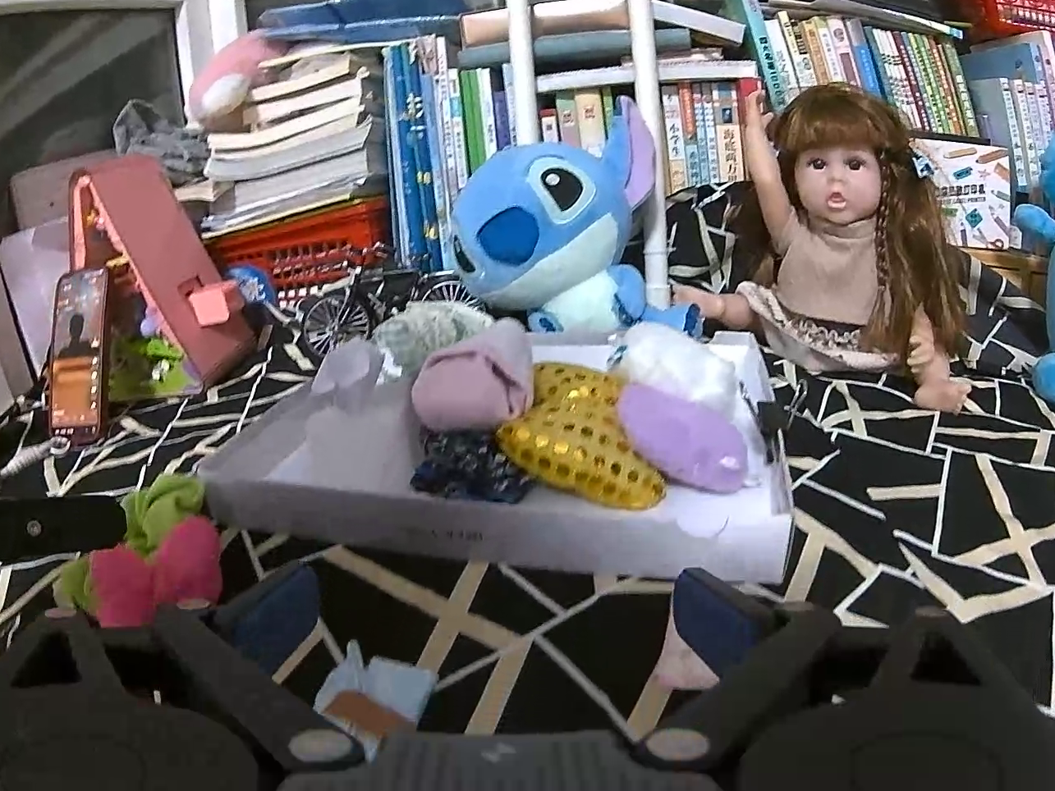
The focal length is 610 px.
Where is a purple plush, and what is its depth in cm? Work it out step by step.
Position in the image: (681, 436)
Edges: (668, 479), (696, 401)
Span in pixels = sqrt((696 - 668)^2 + (479 - 401)^2) = 83 px
Physical span: about 3.8 cm
Depth = focal length * physical span / span in pixels = 610 * 3.8 / 83 = 27.9 cm
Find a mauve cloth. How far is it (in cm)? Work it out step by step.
Position in the image: (476, 385)
Edges: (416, 414), (531, 358)
Span in pixels = sqrt((531 - 416)^2 + (414 - 358)^2) = 128 px
Physical span: about 6.3 cm
Depth = focal length * physical span / span in pixels = 610 * 6.3 / 128 = 30.0 cm
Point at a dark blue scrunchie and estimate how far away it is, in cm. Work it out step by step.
Position in the image: (466, 469)
Edges: (422, 461), (518, 469)
Span in pixels = sqrt((518 - 422)^2 + (469 - 461)^2) = 96 px
Physical span: about 5.0 cm
Depth = focal length * physical span / span in pixels = 610 * 5.0 / 96 = 31.8 cm
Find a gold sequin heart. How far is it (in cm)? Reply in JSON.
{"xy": [582, 445], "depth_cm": 27.3}
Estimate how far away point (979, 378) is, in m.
0.37
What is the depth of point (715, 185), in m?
0.47
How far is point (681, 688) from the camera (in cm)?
19.3
